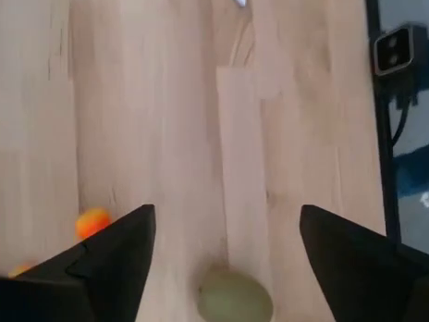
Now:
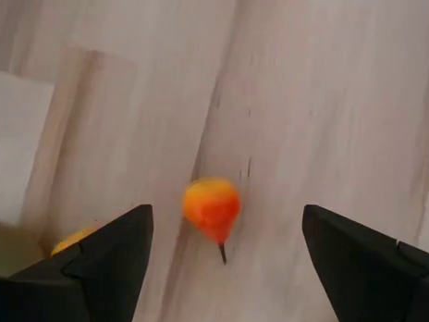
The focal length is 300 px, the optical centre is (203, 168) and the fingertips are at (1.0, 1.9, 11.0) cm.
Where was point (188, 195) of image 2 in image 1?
[77, 226]
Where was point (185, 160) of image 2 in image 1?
[71, 201]
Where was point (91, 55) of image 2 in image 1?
out of view
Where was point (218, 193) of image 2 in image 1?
[96, 219]
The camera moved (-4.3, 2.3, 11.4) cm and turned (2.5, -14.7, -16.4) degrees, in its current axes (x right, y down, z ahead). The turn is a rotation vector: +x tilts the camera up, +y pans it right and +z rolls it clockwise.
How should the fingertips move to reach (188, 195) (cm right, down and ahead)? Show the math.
Match in image 1: (77, 226)
Lens distortion: small
Corrected for the turn = (77, 226) rotated by (-2.5, 14.7, 16.4) degrees = (147, 210)
Parallax in x = 147 − 188 = -41 px
Pixels from centre = 147 − 203 = -56 px
Depth = (focal length × move right − pixels from centre × move ahead) / parallax = (300 × (-4.3) − (-56) × 11.4) / (-41) = (-1290 − (-638.4)) / (-41) = -651.6 / (-41) = 15.9 cm
Right of the camera = (x − centre x) × depth / focal length = (188 − 203) × 15.9 / 300 = -0.8 cm
Down from the camera = (y − centre y) × depth / focal length = (195 − 168) × 15.9 / 300 = 1.4 cm
From the fingertips = (right, down, depth) − fingertips = (-0.8, 1.4, 15.9) − (1.0, 1.9, 11.0) = (-1.8, -0.5, 4.9) cm
Would closing now pinch that exact spot? no
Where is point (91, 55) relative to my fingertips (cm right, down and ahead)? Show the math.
Match in image 1: out of view, so can't triangulate
Depth ≈ 17.5 cm
Right of the camera = (x − centre x) × depth / focal length = (91 − 203) × 17.5 / 300 = -6.5 cm
Down from the camera = (y − centre y) × depth / focal length = (55 − 168) × 17.5 / 300 = -6.6 cm
From the fingertips = (right, down, depth) − fingertips = (-6.5, -6.6, 17.5) − (1.0, 1.9, 11.0) = (-7.5, -8.5, 6.5) cm
Would closing now pinch that exact spot? no
